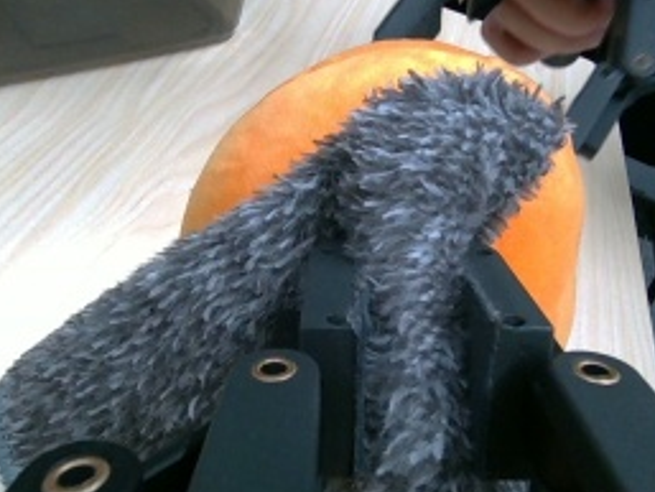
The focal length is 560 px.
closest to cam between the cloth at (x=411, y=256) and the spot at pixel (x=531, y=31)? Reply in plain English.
Of the cloth at (x=411, y=256) and the spot at pixel (x=531, y=31), the lower depth value goes to the cloth at (x=411, y=256).
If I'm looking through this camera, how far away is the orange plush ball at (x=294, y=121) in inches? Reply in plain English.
From the viewpoint of this photo, the orange plush ball at (x=294, y=121) is 5.5 inches away.
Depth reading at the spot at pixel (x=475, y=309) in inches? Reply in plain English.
From the viewpoint of this photo, the spot at pixel (x=475, y=309) is 3.3 inches away.
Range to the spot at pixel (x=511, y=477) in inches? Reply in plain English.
Relative to the camera, the spot at pixel (x=511, y=477) sits at a depth of 3.1 inches.
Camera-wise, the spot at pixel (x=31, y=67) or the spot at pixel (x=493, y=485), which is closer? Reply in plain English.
Looking at the spot at pixel (x=31, y=67) and the spot at pixel (x=493, y=485), the camera sits closer to the spot at pixel (x=493, y=485).
